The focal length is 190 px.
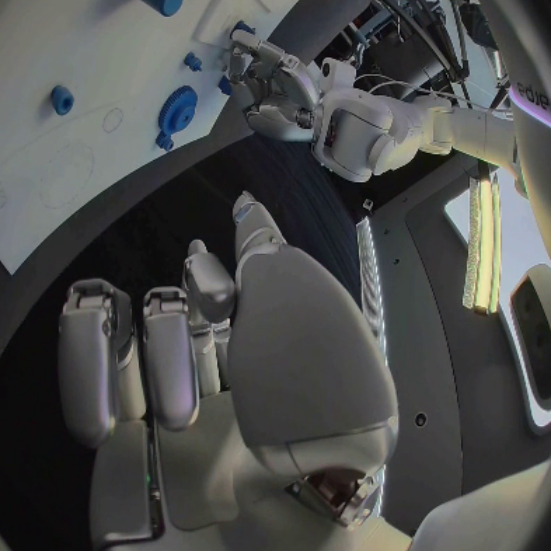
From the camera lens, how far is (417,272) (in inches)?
65.67

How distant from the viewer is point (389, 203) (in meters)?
2.686

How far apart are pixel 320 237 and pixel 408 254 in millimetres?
1126

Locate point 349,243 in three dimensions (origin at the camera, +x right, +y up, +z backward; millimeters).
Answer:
(970, 333, -2370)

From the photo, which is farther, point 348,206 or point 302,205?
point 348,206

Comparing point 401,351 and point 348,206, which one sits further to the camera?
point 348,206

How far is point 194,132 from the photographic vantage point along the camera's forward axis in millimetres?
292

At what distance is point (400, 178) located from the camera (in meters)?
2.533

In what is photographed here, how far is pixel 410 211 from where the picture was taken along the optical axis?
7.341 feet

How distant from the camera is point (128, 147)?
16.4 cm

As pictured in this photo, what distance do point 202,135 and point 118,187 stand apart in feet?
0.636

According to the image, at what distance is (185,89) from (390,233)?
2700 mm

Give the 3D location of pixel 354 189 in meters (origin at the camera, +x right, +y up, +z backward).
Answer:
(1.276, 1.085, -2.813)

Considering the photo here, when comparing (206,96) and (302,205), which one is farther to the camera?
(302,205)

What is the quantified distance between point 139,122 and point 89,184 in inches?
3.23

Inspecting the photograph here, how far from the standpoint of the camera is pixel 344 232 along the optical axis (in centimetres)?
233.6

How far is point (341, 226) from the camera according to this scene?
2319 mm
